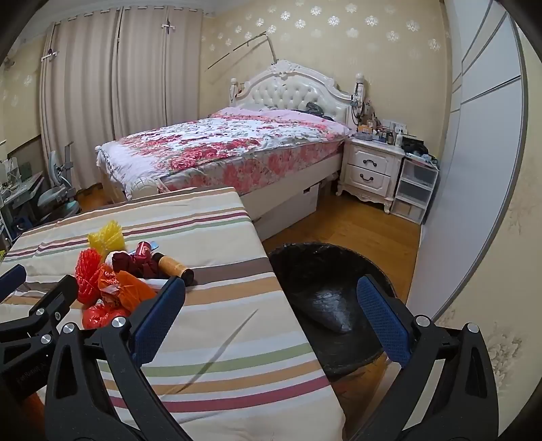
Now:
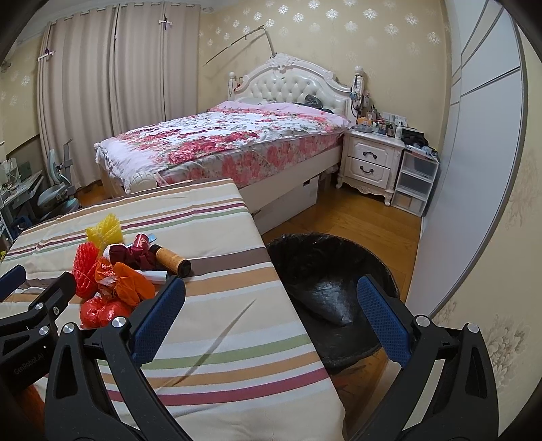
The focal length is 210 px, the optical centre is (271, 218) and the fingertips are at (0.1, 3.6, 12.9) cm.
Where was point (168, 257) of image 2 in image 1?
[171, 266]
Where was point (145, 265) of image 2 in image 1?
[148, 273]
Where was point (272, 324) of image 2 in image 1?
[274, 333]
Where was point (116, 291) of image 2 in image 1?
[120, 299]
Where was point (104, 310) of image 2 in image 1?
[107, 317]
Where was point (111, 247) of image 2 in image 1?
[114, 254]
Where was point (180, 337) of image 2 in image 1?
[184, 345]
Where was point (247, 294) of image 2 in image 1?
[250, 304]
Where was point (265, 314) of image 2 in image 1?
[267, 323]
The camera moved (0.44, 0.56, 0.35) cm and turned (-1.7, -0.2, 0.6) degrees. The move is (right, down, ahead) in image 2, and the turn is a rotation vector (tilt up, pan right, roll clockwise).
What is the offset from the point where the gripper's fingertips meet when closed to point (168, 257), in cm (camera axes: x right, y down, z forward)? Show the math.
Same point in image 1: (171, 266)
Lens distortion: too large to triangulate
Estimated depth: about 24.2 cm
Right of the camera: about -13.2 cm
Down from the camera: about 5.0 cm
Offset = (right, down, depth) - fingertips = (-13.2, 5.0, 24.2) - (0.1, 3.6, 12.9) = (-13.3, 1.4, 11.3) cm
Between the fingers? no
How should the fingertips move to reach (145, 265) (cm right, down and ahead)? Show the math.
Same point in image 1: (148, 273)
Lens distortion: too large to triangulate
Estimated depth: about 22.5 cm
Right of the camera: about -16.0 cm
Down from the camera: about 5.8 cm
Offset = (right, down, depth) - fingertips = (-16.0, 5.8, 22.5) - (0.1, 3.6, 12.9) = (-16.1, 2.2, 9.6) cm
Between the fingers? no
